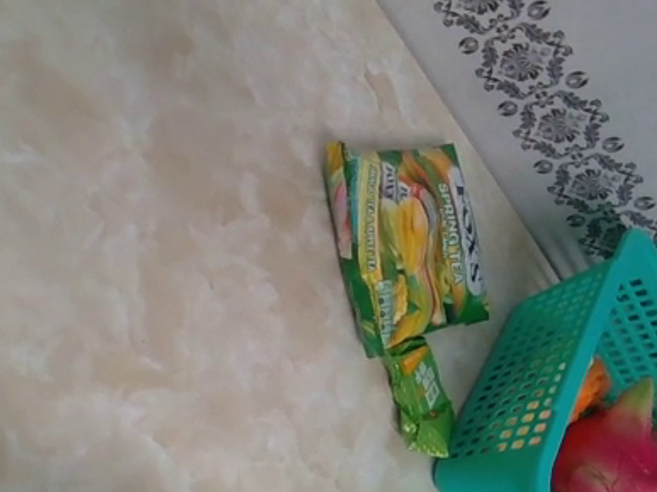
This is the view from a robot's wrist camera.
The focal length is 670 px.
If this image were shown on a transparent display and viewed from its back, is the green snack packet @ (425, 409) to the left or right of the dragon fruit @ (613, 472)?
Right
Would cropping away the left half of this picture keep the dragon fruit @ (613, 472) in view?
Yes
